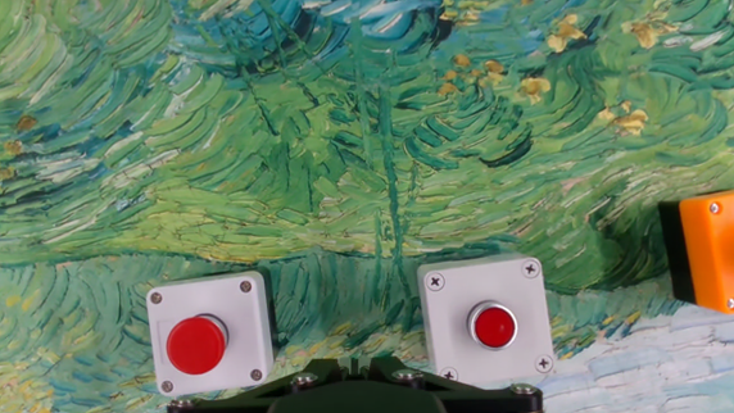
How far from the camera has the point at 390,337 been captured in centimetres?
44.3

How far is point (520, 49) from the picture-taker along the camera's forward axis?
0.446 meters

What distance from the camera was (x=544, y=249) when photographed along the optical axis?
445mm

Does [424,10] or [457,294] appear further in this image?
[424,10]

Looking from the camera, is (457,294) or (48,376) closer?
(457,294)

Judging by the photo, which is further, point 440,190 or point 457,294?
point 440,190

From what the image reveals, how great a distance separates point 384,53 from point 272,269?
7.33 inches

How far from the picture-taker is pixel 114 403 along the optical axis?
1.439 feet

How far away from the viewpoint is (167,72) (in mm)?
441

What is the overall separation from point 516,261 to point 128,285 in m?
0.287

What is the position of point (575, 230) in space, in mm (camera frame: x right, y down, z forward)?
(159, 18, 446)

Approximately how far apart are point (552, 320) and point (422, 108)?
0.190m

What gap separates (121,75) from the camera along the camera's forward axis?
0.441 metres

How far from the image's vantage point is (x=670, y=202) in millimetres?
436

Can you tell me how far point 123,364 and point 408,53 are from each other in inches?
12.69

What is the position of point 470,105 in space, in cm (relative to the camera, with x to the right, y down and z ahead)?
(7.9, -7.7, 44.5)

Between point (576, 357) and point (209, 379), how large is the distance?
0.893 feet

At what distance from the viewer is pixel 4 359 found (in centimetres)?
43.8

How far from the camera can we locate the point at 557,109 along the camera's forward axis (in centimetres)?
44.6

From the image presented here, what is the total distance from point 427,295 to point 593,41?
0.788ft

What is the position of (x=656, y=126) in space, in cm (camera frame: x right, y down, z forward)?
(22.0, -6.1, 44.7)
